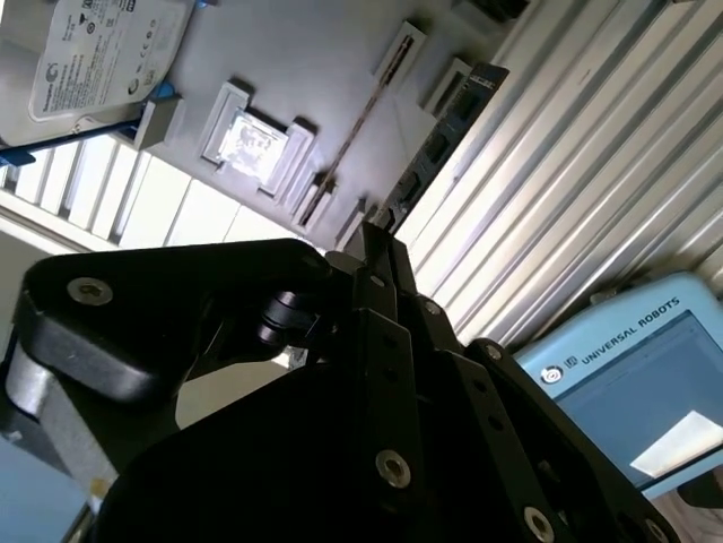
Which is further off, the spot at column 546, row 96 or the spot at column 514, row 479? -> the spot at column 546, row 96
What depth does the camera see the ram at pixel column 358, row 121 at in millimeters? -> 296 mm
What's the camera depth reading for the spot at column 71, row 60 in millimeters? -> 188 mm
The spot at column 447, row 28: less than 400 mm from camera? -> yes
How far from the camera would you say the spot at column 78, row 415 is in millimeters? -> 64 mm
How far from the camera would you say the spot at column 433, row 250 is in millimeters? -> 343 mm
